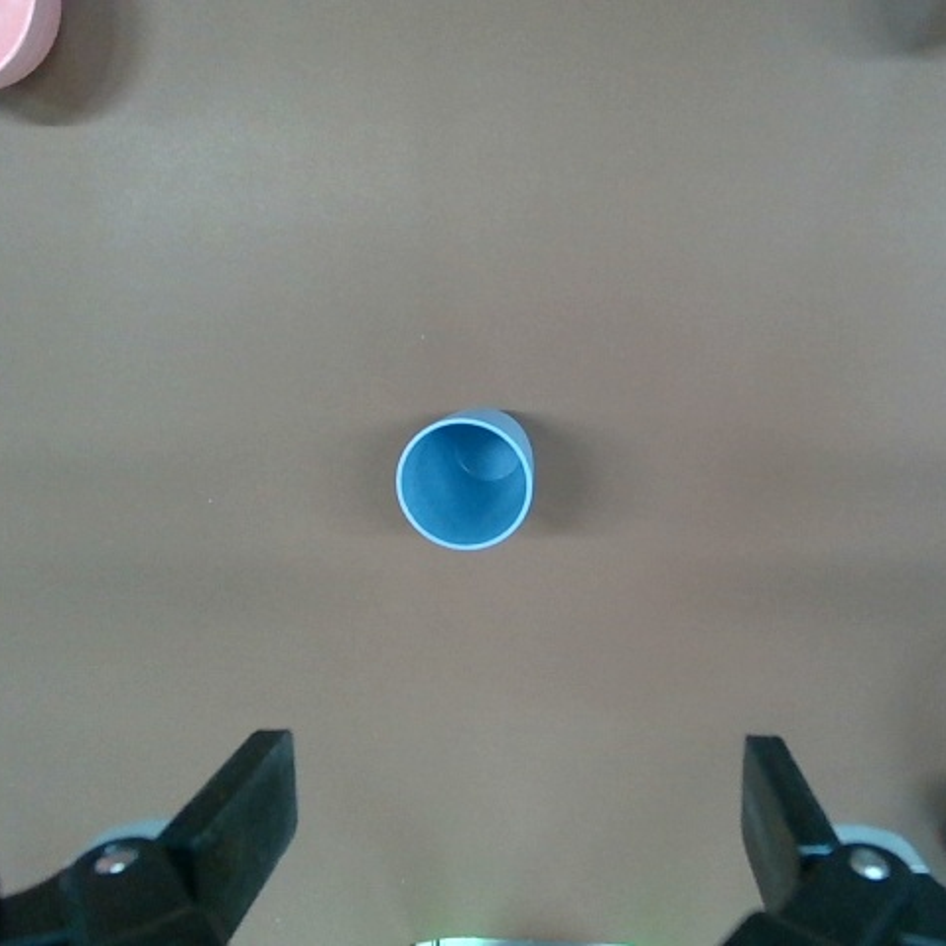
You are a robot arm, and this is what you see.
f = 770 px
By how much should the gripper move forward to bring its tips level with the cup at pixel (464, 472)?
14.8 inches
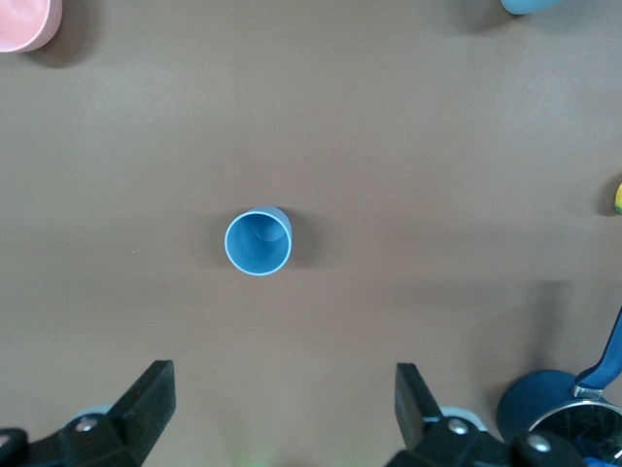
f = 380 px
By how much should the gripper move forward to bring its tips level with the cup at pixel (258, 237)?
14.8 inches
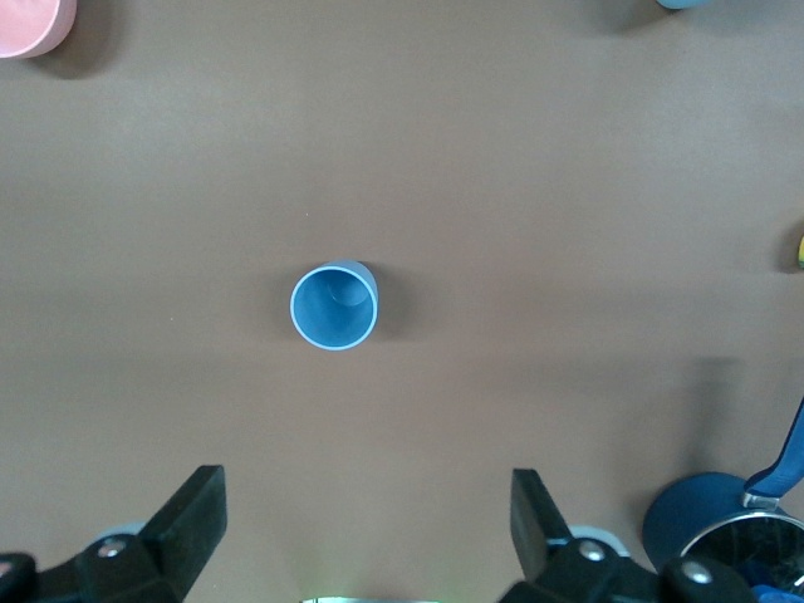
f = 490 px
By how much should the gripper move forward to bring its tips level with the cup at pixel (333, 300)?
14.7 inches
